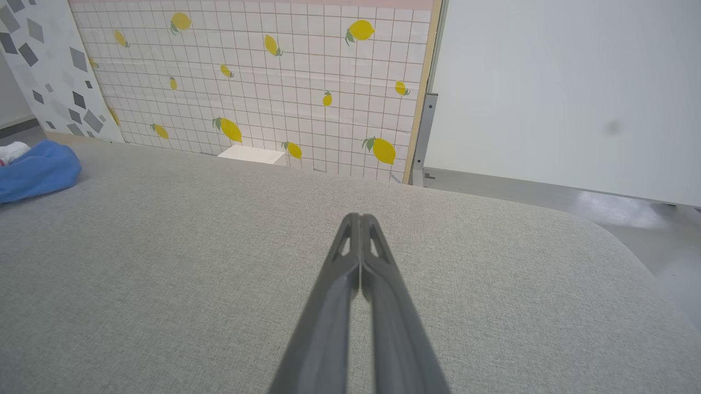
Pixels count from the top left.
Q: Distance between the point at (340, 158) and the point at (474, 14) please
(Unit: inches)
A: 24.6 in
Q: The point at (171, 312) and the point at (552, 89): which is further from the camera?
A: the point at (552, 89)
Q: Given the point at (144, 74) and the point at (518, 264), return the one closer to the camera.
A: the point at (518, 264)
Q: am i right that the point at (64, 362) is further from camera than the point at (340, 158)
(yes/no)
A: no
Q: What's the depth of the point at (474, 14) in this frame, in inches?
A: 32.8 in
Q: Give me the direct distance from the point at (171, 312) to the point at (64, 362). (Unit: inches)
A: 3.3 in
